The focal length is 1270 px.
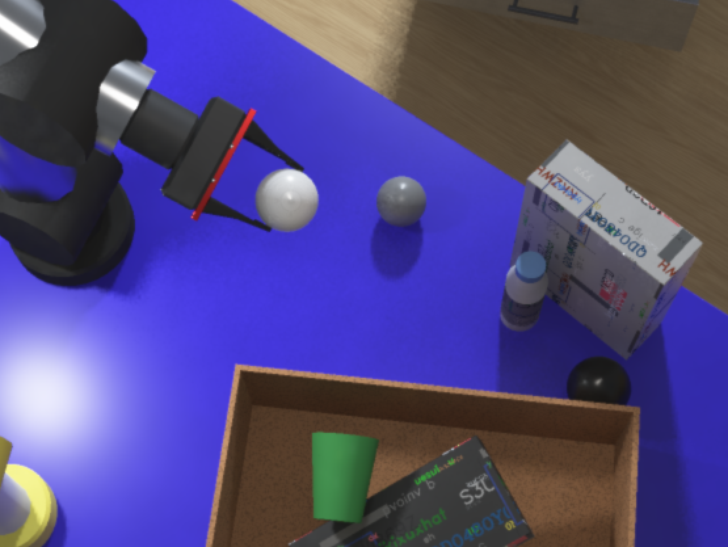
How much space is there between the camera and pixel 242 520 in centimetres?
132.7

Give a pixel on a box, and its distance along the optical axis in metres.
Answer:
[411, 541], 1.223 metres

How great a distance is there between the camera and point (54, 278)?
1421 mm

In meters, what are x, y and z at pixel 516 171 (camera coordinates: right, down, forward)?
(0.288, -0.193, 2.429)

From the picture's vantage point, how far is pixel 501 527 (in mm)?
1200

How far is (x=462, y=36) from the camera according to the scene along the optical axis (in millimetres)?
2552

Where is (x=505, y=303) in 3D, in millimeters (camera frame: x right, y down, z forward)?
(151, 32, 1365)

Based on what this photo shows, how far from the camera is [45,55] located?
3.401 ft

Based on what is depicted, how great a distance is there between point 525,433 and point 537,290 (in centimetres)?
15.6

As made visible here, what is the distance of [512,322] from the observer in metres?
1.39

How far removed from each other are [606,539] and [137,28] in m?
0.69

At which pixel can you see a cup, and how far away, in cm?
(341,475), 121.0 cm

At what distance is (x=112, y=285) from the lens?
144.1cm

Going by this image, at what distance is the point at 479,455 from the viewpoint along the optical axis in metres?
1.23

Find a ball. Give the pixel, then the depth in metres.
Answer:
[600,382], 1.312 metres
